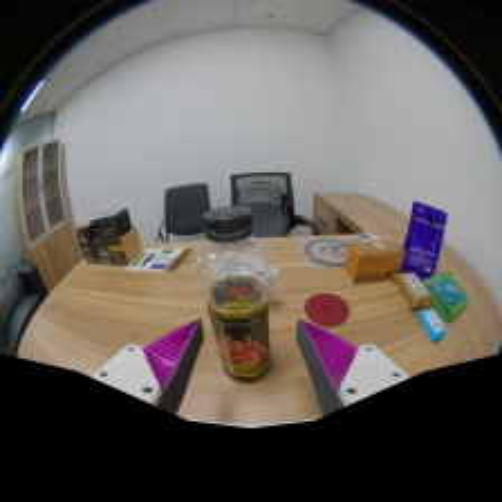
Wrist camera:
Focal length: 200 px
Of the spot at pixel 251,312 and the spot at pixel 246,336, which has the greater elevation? the spot at pixel 251,312
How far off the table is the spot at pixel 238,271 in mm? around 182 mm
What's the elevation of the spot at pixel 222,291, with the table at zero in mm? around 165 mm
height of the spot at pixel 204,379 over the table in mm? around 0 mm
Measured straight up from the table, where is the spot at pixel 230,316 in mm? around 135 mm
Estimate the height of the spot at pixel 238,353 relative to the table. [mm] around 78 mm
